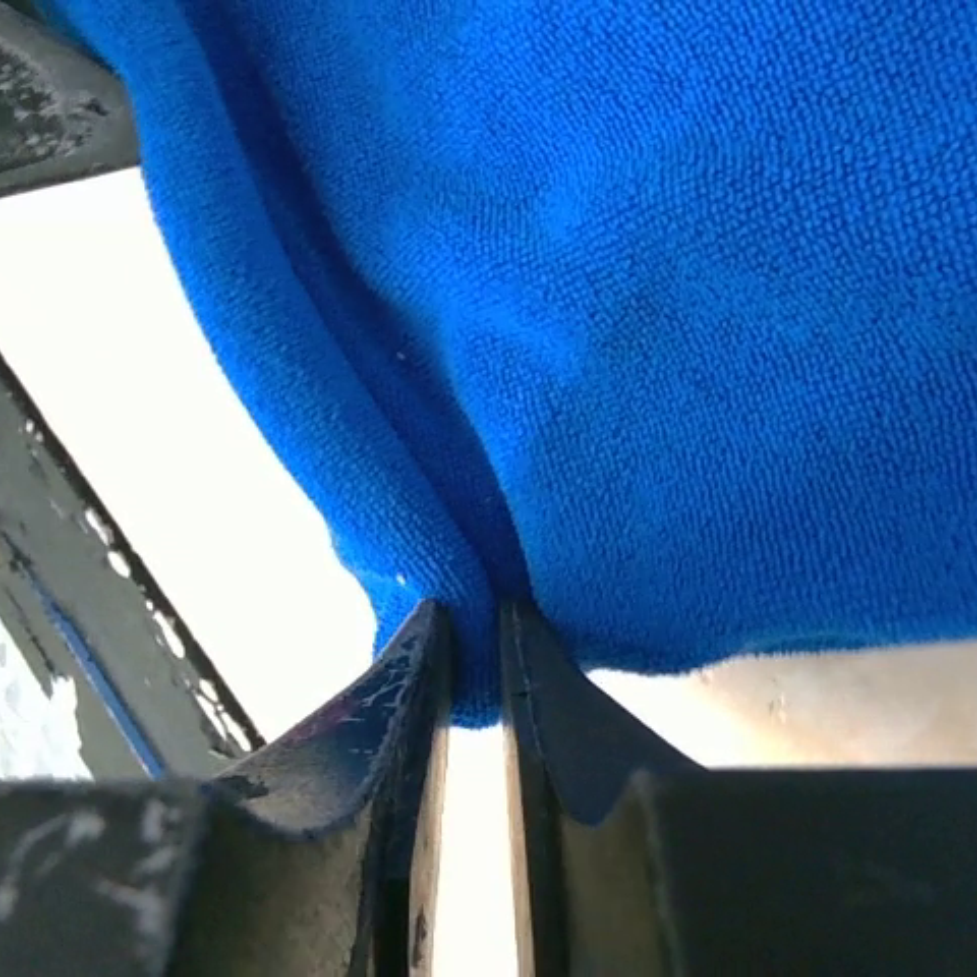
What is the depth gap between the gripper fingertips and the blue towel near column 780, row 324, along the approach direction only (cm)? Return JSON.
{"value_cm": 0.7}

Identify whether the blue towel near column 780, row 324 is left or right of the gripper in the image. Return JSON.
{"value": "right"}

